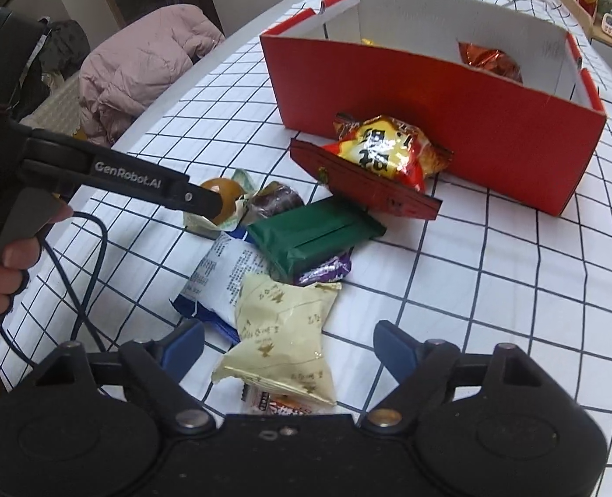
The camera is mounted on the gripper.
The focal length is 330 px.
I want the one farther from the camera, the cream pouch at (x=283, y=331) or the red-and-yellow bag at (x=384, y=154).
The red-and-yellow bag
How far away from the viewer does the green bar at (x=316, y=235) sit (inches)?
8.6 in
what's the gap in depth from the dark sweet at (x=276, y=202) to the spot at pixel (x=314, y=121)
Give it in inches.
2.4 in
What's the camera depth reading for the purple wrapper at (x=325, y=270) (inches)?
8.2 in
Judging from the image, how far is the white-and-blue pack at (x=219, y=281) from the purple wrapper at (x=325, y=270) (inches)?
2.9 in
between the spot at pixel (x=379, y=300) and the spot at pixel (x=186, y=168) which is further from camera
The spot at pixel (x=186, y=168)
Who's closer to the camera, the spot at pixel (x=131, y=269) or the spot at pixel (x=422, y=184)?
The spot at pixel (x=422, y=184)
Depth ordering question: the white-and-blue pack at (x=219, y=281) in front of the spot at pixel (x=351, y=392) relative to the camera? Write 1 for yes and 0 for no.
0
